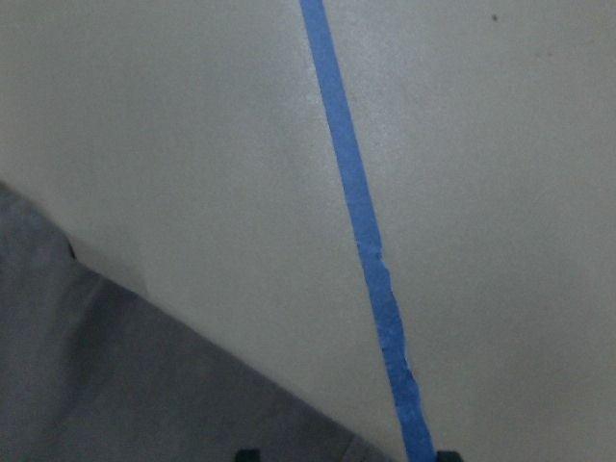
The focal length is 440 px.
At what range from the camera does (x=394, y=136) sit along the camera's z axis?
189 millimetres

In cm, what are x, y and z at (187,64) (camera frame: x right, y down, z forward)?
(-5.6, -7.5, 20.4)

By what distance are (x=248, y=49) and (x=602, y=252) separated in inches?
6.74

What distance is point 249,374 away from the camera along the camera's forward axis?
0.173 m

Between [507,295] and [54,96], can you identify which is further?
[54,96]

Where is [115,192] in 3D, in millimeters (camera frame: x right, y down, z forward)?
(-84, -16, 194)

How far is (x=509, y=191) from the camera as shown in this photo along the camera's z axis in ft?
0.592

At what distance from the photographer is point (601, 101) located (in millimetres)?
185

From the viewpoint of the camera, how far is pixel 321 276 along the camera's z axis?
0.179m

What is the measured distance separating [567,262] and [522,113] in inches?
2.53

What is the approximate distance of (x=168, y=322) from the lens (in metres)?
0.180

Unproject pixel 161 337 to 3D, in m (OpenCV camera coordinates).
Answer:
(-0.059, 0.043, 0.179)

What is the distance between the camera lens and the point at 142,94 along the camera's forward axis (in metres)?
0.202

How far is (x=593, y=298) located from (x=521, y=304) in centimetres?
2.7

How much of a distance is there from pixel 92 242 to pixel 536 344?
183 mm

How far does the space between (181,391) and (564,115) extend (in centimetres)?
19.2

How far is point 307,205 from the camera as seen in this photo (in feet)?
0.609

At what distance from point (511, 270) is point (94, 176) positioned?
0.588 ft

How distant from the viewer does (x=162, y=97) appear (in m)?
0.201

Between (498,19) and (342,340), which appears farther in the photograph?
(498,19)
